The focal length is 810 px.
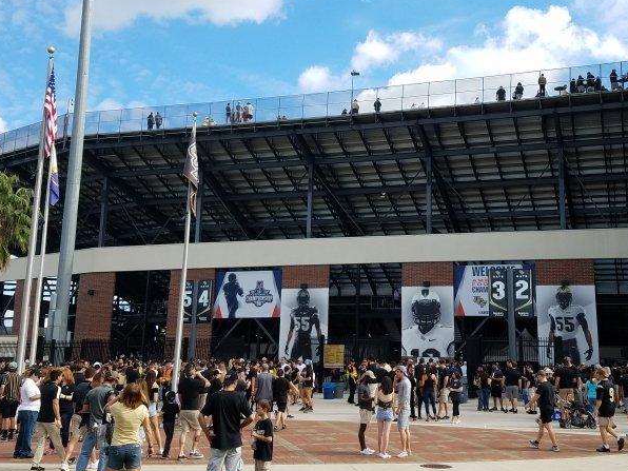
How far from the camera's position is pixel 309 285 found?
41038mm

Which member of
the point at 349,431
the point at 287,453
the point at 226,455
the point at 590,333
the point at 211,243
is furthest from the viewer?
the point at 211,243

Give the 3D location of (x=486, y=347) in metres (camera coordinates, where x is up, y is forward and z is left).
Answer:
(-6.78, 49.58, -10.48)

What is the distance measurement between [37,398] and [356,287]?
33403mm

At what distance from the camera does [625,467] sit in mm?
14490

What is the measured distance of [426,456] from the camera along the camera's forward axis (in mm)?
16269

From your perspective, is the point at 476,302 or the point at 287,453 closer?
the point at 287,453

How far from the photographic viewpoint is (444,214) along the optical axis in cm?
4926

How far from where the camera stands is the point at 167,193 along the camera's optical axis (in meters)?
50.9

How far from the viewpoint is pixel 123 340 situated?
55.1m

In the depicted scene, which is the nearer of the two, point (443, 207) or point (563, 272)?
point (563, 272)

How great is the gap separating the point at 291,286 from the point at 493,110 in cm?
1333

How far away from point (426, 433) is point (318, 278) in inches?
807

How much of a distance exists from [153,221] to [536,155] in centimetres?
2576

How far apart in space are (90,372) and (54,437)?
14.2ft

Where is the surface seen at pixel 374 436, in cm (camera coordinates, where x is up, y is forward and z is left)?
(-475, 1969, -145)

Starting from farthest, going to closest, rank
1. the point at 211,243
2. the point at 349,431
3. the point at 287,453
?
the point at 211,243, the point at 349,431, the point at 287,453

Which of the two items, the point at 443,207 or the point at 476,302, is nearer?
the point at 476,302

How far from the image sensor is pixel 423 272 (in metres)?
39.1

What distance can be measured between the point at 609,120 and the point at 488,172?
7.58m

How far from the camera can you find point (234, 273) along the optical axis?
4270cm

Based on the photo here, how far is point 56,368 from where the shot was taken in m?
15.4

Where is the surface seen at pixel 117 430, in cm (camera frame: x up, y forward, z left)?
(-229, 1007, 231)
